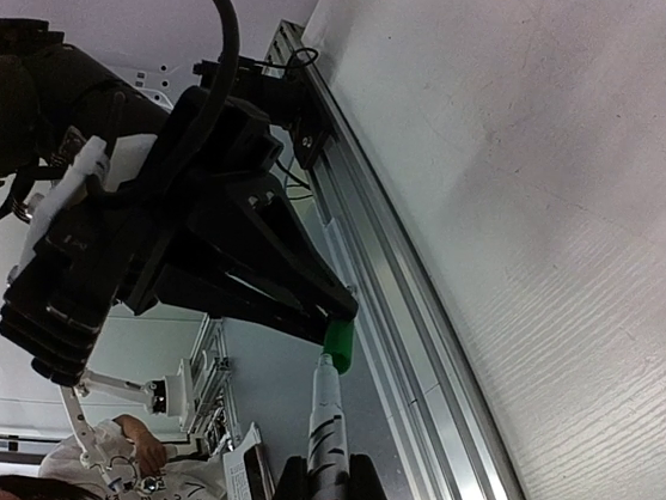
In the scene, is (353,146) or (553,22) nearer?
(553,22)

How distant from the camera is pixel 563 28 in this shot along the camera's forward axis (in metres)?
0.21

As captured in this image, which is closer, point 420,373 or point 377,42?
point 420,373

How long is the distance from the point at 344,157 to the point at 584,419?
13.12 inches

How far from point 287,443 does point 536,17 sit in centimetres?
52.8

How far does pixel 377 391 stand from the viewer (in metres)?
0.34

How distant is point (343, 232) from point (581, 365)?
264 mm

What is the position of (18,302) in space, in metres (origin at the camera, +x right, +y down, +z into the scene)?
(-0.068, 0.011, 0.071)

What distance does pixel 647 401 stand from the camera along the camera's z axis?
0.15 meters

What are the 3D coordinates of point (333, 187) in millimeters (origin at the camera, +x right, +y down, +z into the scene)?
(0, -67, 440)

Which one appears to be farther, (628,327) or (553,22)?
(553,22)

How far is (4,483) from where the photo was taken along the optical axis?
689mm

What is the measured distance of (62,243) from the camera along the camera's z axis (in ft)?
0.26

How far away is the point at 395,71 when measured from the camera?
0.38m

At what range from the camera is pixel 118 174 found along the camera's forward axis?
0.12 metres

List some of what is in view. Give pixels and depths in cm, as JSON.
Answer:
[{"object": "white tapered marker barrel", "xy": [325, 436], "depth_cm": 10.0}]

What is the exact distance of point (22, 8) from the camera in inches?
16.83

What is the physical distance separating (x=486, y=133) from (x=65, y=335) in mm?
278
